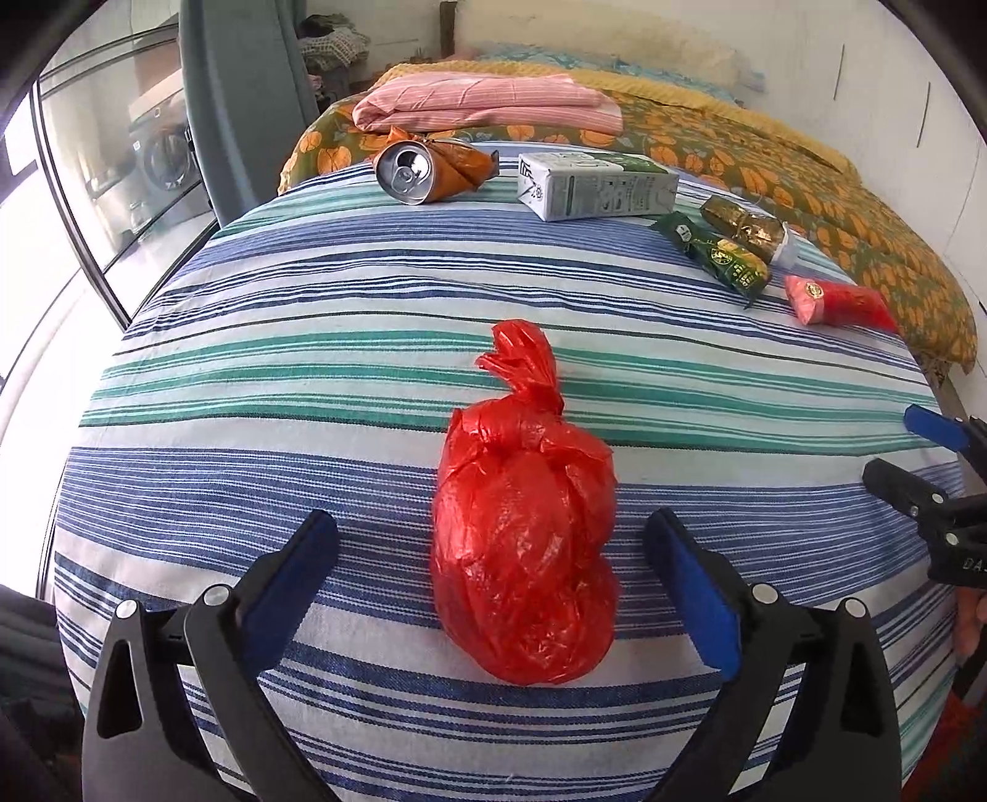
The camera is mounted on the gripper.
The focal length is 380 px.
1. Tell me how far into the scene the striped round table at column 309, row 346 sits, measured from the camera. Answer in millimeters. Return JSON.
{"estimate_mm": 160}
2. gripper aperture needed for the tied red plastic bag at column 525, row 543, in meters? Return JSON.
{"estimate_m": 0.046}
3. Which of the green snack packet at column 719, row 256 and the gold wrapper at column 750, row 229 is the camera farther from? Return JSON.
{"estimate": "gold wrapper"}
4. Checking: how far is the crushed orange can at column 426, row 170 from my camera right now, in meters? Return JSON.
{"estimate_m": 0.222}
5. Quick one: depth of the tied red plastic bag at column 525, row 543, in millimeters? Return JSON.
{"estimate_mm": 78}
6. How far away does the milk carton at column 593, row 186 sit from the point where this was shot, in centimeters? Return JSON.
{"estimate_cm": 21.2}
